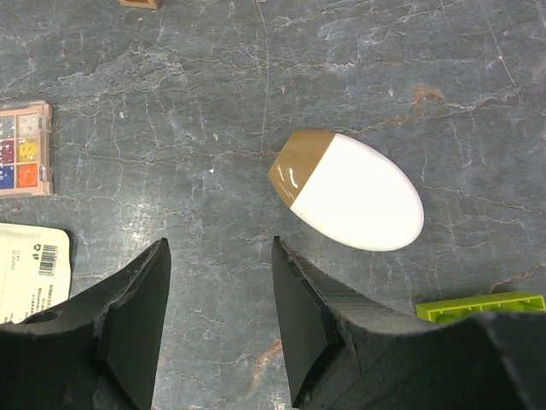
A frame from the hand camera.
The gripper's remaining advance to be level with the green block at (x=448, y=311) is 1.1 cm.
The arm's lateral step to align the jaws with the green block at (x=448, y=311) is 13.9 cm to the right.
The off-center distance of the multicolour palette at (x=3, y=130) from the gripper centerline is 16.6 cm to the left.
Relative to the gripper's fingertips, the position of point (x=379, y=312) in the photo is lower.
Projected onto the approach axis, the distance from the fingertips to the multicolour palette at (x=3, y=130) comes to 13.9 cm.
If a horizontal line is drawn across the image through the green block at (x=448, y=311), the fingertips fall above it.
